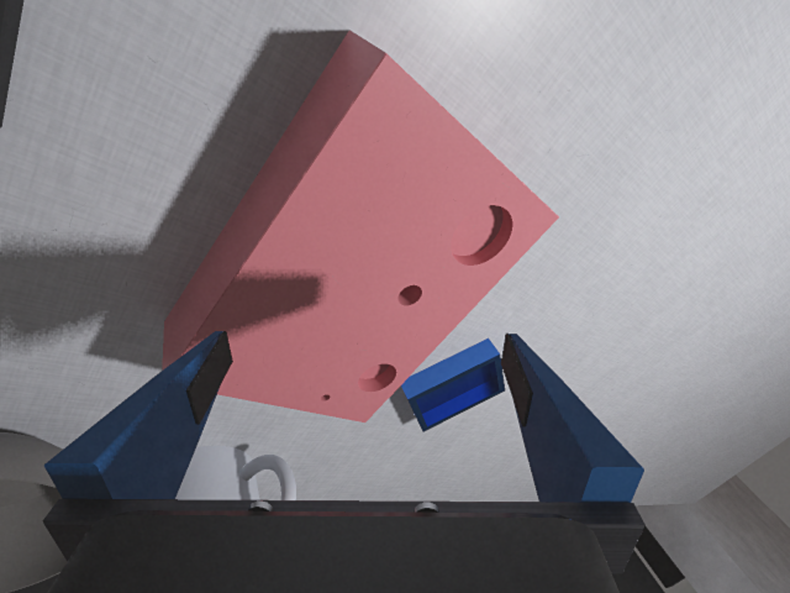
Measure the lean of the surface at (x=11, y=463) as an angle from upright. around 10°
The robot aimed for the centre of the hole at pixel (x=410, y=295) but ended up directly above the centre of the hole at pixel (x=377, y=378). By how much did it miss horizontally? around 6 centimetres
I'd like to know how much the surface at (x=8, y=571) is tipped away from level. around 76°
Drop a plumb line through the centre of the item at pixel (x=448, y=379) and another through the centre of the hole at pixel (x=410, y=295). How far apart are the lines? around 16 centimetres
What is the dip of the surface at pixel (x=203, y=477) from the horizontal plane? around 89°
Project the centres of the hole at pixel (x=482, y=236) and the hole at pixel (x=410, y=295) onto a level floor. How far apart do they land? around 5 centimetres
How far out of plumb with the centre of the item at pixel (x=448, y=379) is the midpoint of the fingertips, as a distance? around 20 centimetres
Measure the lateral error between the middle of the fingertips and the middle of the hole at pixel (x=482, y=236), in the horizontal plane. around 8 centimetres
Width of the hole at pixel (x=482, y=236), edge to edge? around 3 centimetres
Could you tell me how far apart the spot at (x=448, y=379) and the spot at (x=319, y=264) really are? around 18 centimetres
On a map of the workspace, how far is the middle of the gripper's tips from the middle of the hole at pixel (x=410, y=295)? around 5 centimetres
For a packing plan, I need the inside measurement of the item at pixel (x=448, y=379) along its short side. around 5 centimetres
